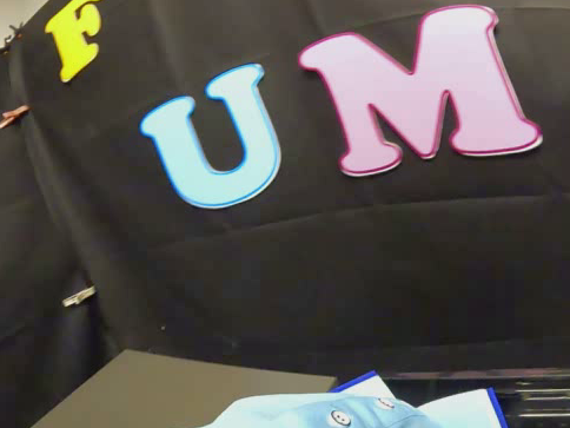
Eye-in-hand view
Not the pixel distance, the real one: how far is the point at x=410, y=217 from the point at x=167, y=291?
~27.1 inches
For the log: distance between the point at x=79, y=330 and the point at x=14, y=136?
~29.6 inches
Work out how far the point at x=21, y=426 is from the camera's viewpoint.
~30.4 inches
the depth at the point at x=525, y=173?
~23.6 inches
